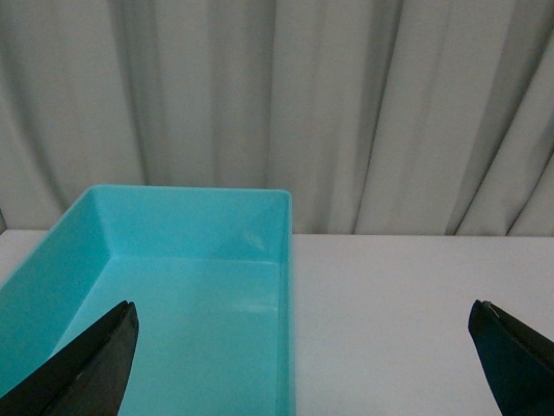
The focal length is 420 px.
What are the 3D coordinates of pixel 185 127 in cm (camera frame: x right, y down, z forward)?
(-10.7, -9.4, 48.5)

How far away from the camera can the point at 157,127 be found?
1.626 feet

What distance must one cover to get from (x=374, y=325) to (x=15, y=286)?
1.142ft

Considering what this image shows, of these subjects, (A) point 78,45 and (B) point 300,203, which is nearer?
(A) point 78,45

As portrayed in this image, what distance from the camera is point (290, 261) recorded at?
0.37 m

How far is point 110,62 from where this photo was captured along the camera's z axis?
1.432ft

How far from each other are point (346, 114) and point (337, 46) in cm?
7.7

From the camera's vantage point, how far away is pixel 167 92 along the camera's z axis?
462mm

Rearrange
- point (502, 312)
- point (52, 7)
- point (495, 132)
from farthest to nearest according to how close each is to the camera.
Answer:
point (495, 132) → point (52, 7) → point (502, 312)

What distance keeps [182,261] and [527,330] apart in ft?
1.53

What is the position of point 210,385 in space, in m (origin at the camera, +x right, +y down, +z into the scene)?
(-0.060, 0.159, 0.366)

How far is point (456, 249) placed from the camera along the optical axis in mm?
571

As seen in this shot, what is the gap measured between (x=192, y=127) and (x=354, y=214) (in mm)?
246

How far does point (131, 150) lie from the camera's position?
1.624 ft

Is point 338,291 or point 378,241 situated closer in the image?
point 338,291

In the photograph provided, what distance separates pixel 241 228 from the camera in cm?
49.7

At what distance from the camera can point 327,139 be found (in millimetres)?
500

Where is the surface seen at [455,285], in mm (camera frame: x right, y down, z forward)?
(216, 94, 505)

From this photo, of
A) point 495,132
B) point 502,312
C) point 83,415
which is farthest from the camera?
point 495,132

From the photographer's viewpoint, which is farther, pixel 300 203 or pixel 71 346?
pixel 300 203

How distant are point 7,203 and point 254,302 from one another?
370mm

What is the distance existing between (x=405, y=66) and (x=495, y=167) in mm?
185

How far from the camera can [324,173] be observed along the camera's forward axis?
0.53 m
